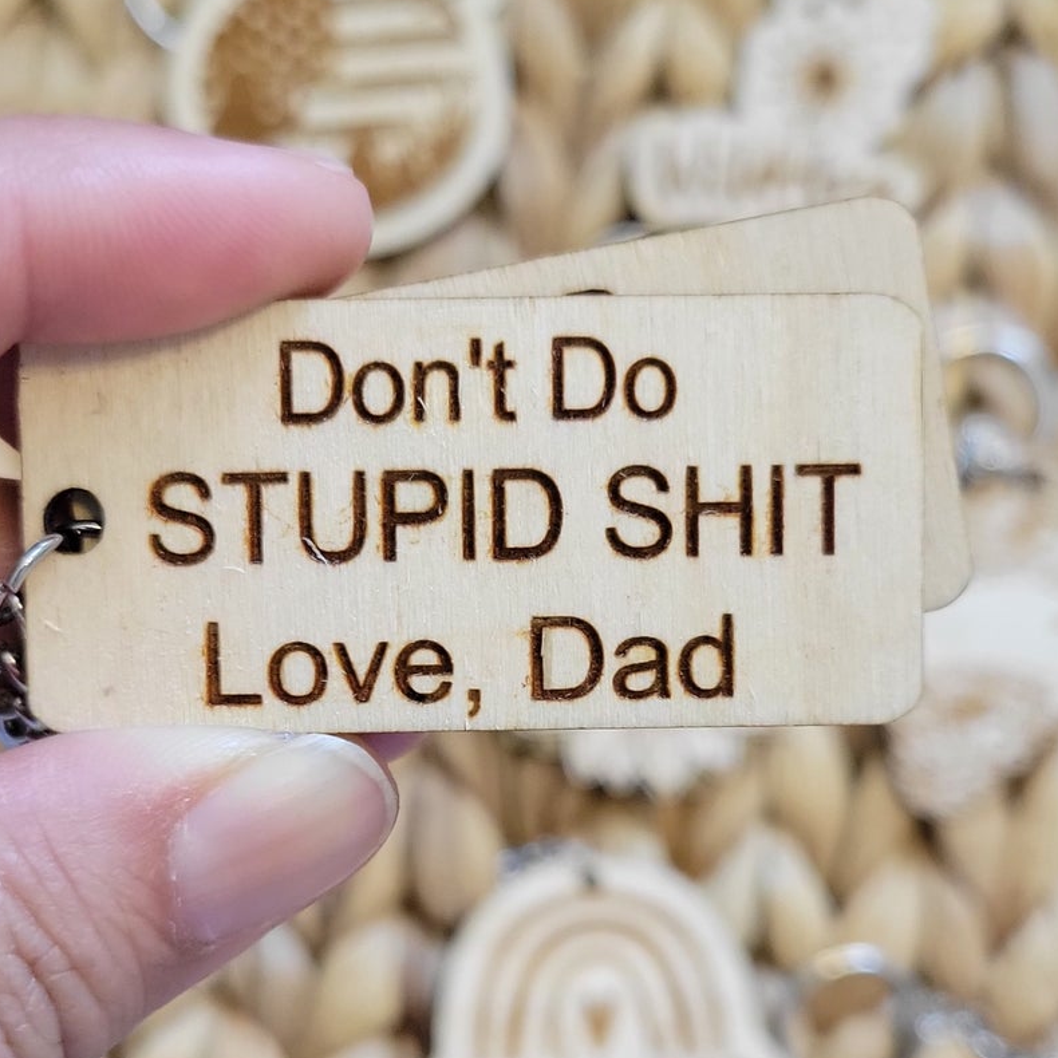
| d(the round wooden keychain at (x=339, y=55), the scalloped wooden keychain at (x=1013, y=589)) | 0.130m |
